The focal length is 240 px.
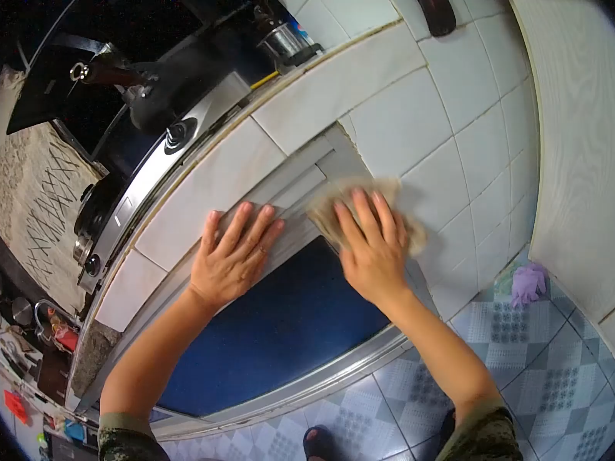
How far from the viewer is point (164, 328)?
23.7 centimetres

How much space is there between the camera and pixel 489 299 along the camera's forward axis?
57.4 centimetres

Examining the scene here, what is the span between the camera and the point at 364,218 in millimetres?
303

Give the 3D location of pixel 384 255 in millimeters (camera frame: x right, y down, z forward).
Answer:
(102, 33, 304)

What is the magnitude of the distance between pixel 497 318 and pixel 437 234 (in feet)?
1.54

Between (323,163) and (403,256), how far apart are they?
17.4cm

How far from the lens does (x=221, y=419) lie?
2.406ft

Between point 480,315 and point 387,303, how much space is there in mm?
535

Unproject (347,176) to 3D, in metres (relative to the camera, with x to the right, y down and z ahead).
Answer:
(0.051, -0.069, 0.295)

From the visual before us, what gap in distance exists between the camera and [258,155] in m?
0.25

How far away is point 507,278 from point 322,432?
817 millimetres

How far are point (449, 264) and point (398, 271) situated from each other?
246 mm

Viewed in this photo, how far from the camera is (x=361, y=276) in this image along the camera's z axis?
12.51 inches

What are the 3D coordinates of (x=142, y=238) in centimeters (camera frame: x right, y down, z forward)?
(-21.6, 0.8, 25.4)

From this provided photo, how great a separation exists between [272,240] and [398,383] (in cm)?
64.2

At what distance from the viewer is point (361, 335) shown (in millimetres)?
599

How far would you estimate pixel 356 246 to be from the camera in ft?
1.02

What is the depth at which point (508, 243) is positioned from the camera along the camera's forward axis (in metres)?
0.53
